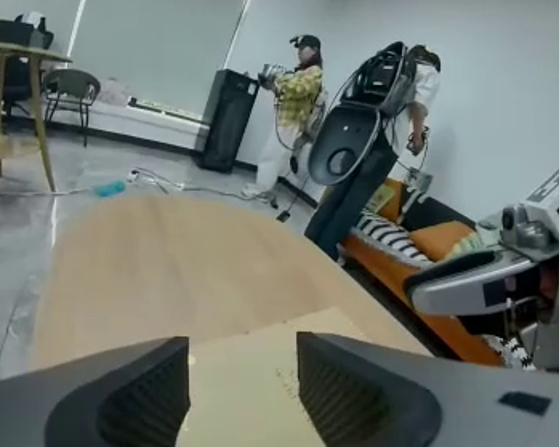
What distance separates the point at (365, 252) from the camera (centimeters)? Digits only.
138.2
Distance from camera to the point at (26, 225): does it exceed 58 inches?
No
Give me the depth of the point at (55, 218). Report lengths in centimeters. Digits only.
82.8
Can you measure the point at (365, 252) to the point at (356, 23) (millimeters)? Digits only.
2627
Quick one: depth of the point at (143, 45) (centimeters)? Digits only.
198.6
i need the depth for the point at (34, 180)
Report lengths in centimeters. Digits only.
97.2
